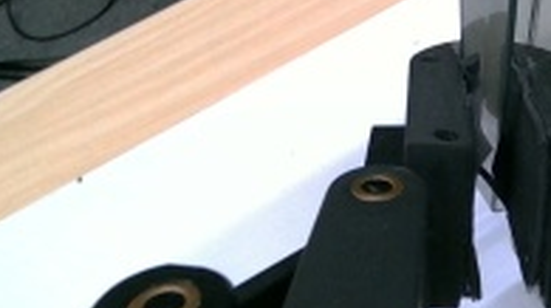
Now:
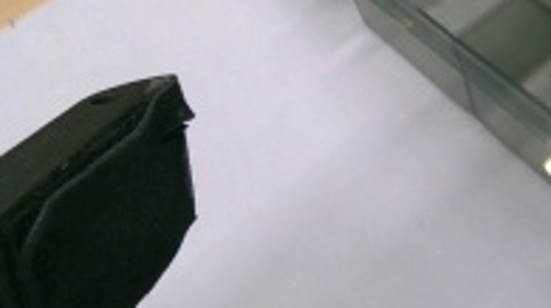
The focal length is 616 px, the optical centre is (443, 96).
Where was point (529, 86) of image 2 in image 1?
out of view
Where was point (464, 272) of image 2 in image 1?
out of view
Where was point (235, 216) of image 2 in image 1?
out of view
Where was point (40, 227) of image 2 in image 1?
on the gripper
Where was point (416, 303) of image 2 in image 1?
out of view
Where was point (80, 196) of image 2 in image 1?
on the gripper
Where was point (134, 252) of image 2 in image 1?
on the gripper
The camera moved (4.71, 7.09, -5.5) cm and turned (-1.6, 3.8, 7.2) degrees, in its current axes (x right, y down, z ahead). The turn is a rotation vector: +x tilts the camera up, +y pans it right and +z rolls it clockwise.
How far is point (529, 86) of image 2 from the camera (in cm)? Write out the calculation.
Same point in image 1: out of view, so can't triangulate
Depth by eye ≈ 19.0 cm
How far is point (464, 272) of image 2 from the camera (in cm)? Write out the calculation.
Same point in image 1: out of view, so can't triangulate
Depth by eye ≈ 16.2 cm
